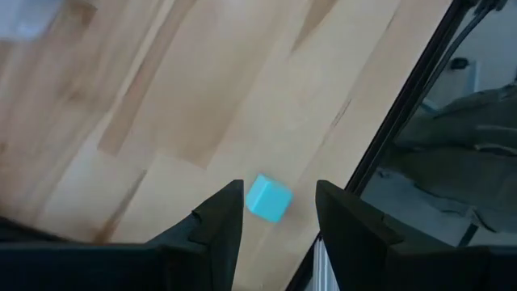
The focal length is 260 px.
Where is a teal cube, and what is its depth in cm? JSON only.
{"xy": [268, 199], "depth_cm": 25.0}
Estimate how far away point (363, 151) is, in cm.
28.6
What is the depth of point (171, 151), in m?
0.235
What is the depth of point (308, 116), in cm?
26.1
